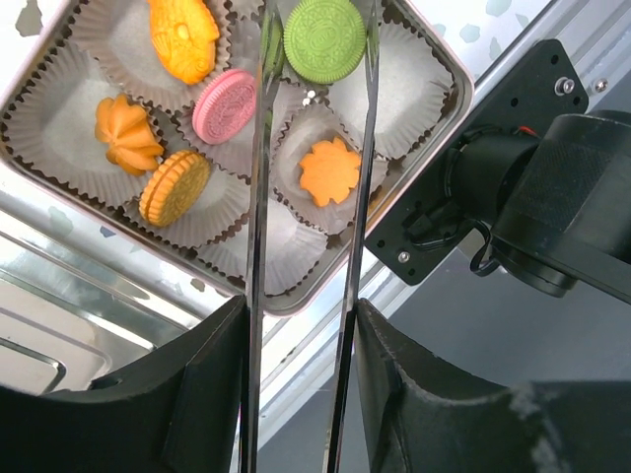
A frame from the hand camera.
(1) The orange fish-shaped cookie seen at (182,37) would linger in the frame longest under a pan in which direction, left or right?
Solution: Left
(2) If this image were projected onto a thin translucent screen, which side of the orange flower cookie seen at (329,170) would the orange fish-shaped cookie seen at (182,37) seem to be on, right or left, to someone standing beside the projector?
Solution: Left
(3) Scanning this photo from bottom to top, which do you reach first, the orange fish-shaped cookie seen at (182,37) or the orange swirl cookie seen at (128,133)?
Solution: The orange swirl cookie
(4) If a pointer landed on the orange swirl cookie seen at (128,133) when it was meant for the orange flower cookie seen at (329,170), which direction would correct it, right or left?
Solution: Right
